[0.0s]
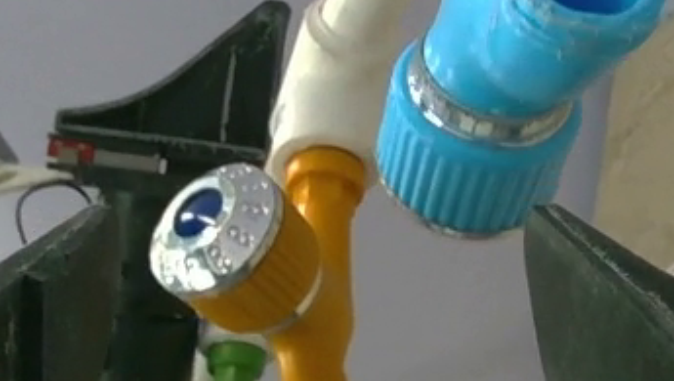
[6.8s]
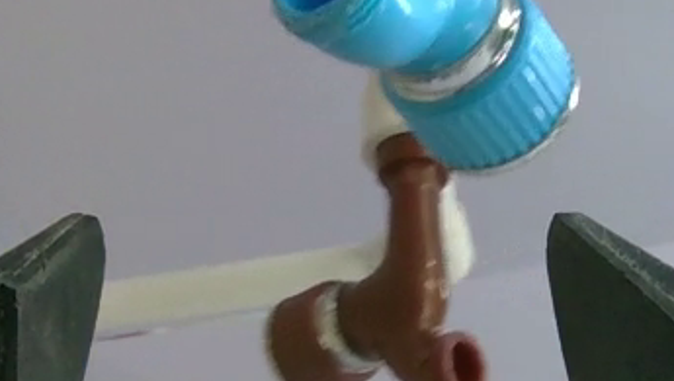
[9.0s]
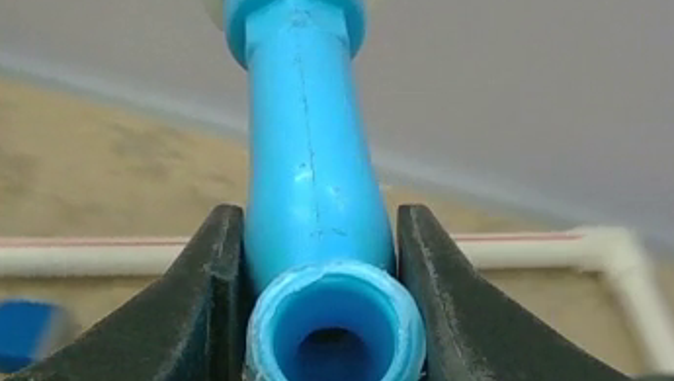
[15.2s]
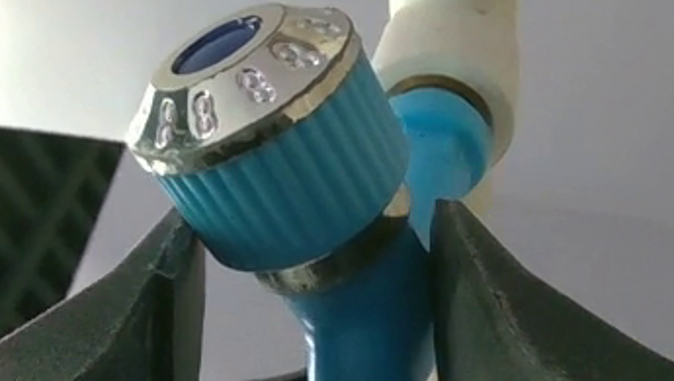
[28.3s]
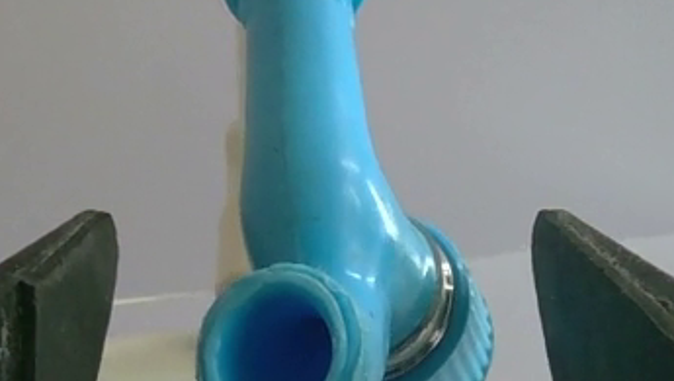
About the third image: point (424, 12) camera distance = 0.60m
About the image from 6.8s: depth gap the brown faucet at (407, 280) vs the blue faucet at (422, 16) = 0.13m
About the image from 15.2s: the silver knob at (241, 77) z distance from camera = 0.11m
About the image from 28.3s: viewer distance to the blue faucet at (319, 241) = 0.11m
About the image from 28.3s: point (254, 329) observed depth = 0.10m
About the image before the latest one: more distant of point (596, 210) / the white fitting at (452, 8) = point (596, 210)
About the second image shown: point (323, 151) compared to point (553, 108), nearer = point (553, 108)
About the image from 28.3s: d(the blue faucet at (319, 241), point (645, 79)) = 0.64m
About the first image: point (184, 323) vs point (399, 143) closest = point (399, 143)
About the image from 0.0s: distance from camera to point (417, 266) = 0.90m
